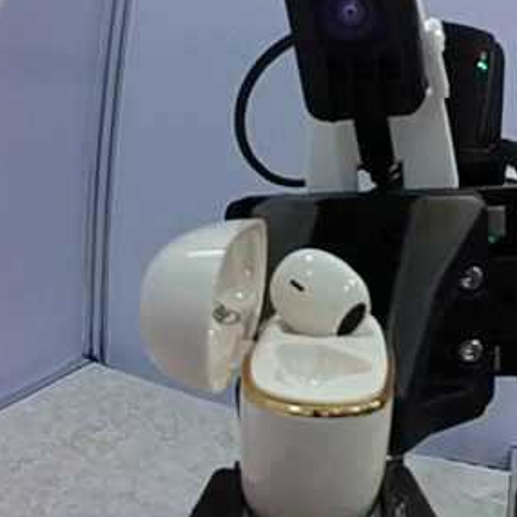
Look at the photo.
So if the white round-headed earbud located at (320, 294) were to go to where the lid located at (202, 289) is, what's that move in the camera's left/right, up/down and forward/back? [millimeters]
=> 17 mm to the left, 3 mm up, 10 mm back.
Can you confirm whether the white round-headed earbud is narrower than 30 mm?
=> Yes.
